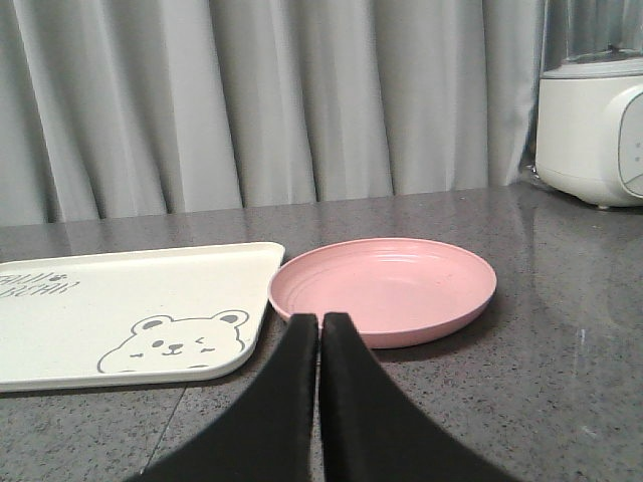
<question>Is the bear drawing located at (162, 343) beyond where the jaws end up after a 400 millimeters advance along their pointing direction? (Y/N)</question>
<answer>N</answer>
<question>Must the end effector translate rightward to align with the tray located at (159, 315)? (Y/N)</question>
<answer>N</answer>
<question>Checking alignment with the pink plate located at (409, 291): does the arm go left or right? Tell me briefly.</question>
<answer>Right, judging by the image.</answer>
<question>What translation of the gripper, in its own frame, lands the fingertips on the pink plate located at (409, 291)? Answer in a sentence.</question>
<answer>Measured from the fingertips in gripper coordinates, the pink plate located at (409, 291) lies 85 millimeters right, 150 millimeters down and 302 millimeters forward.</answer>
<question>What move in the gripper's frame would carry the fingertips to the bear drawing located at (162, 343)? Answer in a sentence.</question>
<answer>The gripper should go 129 millimeters left, 170 millimeters down and 252 millimeters forward.</answer>
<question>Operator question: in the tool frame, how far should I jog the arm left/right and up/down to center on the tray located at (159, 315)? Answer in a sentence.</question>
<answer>The in-plane displacement from the gripper axis to the tray located at (159, 315) amounts to 147 millimeters left and 175 millimeters down.</answer>
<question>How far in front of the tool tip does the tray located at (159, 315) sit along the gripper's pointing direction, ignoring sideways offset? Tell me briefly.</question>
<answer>Around 304 millimeters forward.</answer>
